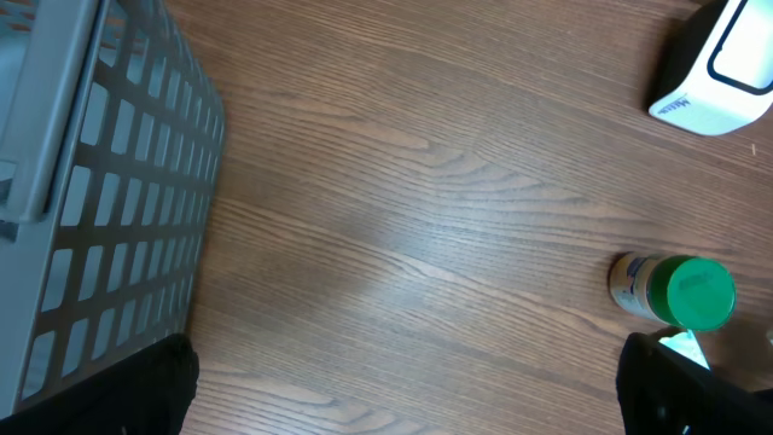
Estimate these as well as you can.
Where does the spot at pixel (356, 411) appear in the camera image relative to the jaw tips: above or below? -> The spot at pixel (356, 411) appears below the jaw tips in the camera image.
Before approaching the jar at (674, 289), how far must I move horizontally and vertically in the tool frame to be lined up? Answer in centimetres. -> The alignment correction needed for the jar at (674, 289) in gripper coordinates is 25.3 cm right and 13.5 cm down.
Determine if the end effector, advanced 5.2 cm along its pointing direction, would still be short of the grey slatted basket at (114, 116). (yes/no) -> yes
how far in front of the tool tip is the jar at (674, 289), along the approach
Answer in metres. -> Close to 0.210 m.
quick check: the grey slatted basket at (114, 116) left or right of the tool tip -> The answer is left.
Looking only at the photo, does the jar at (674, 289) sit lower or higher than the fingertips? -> The jar at (674, 289) is higher in the photo.
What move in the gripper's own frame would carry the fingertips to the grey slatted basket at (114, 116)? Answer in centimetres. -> The gripper should go 12.1 cm left, 3.7 cm up and 10.3 cm forward.
